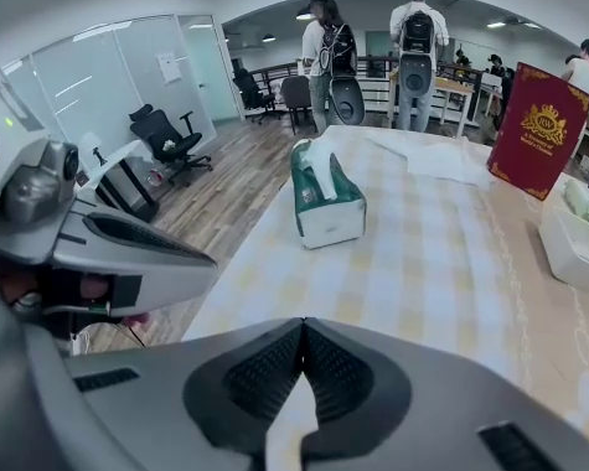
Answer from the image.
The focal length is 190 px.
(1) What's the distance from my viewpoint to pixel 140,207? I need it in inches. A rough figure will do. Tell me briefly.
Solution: The z-distance from the camera to pixel 140,207 is 76 inches.
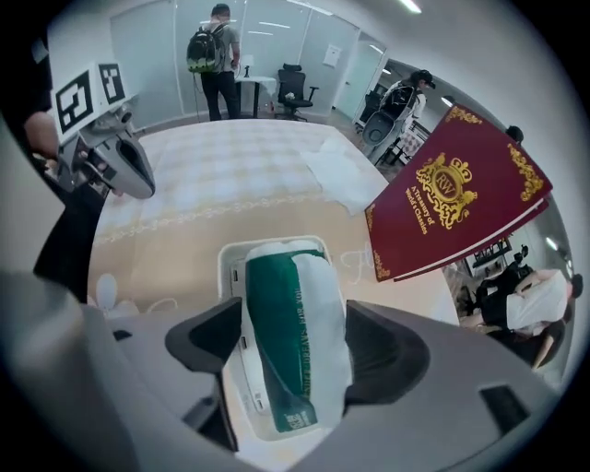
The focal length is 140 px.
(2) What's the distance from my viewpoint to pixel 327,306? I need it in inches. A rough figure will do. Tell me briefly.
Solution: The z-distance from the camera to pixel 327,306 is 3 inches.
